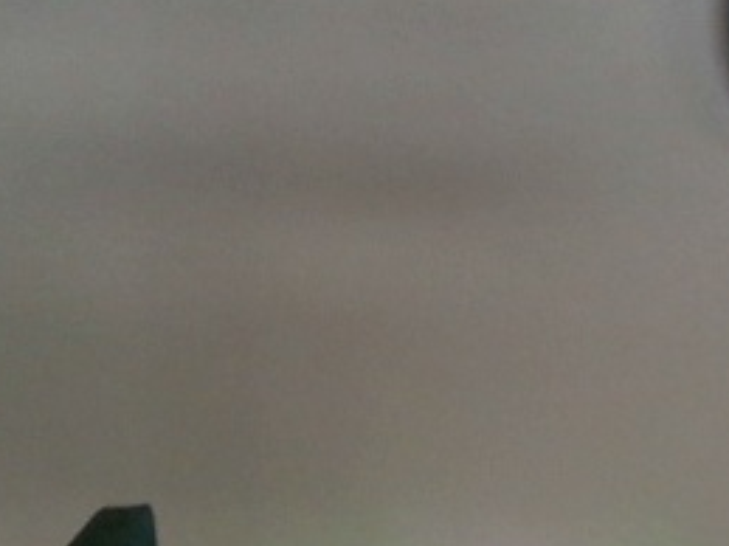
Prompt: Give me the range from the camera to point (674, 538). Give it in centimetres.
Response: 73.1

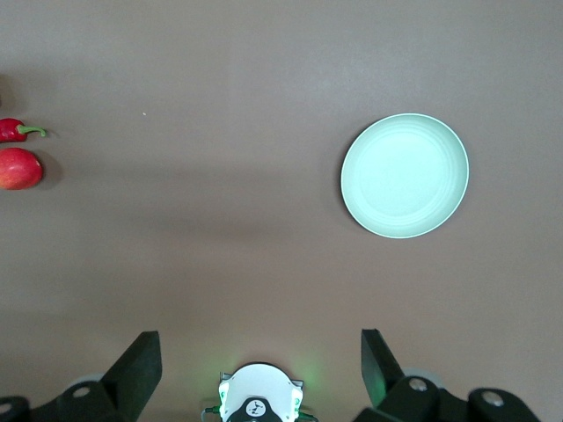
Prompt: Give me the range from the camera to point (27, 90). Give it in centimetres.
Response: 62.1

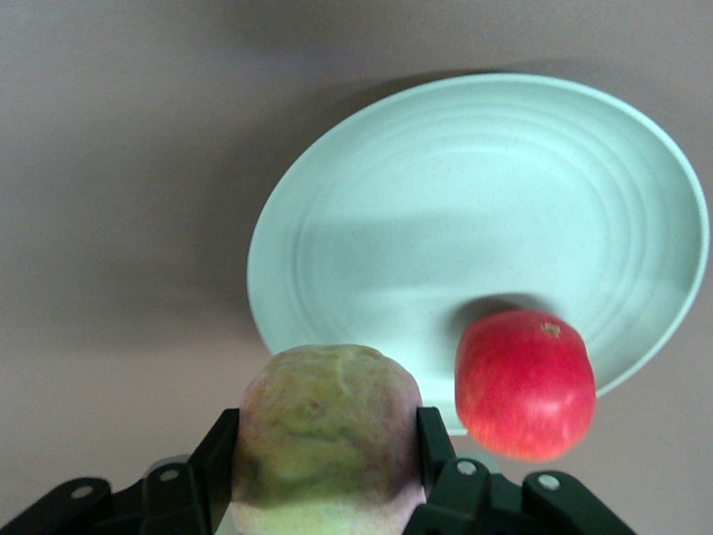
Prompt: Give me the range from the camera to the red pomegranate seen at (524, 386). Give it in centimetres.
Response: 20.2

